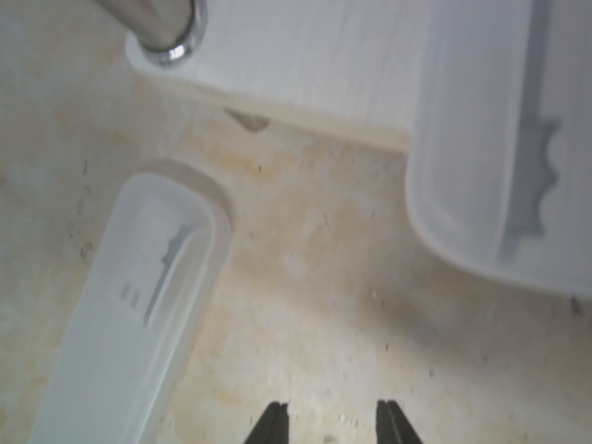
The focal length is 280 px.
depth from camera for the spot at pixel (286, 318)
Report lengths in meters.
0.178 m
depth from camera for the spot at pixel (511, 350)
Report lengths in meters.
0.152 m
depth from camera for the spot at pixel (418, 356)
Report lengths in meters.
0.162 m
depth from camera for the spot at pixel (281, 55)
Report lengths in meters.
0.127 m
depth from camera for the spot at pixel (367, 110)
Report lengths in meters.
0.118 m
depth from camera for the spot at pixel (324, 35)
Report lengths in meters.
0.124 m
